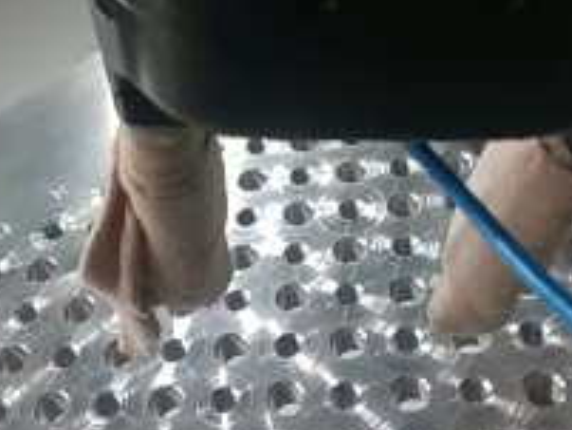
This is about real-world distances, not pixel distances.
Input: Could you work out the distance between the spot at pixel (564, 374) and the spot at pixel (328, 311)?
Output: 5.6 cm
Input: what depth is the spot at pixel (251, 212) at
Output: 23.9 cm
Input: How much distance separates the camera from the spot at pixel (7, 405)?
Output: 21.1 cm
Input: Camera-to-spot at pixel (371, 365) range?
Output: 19.8 cm
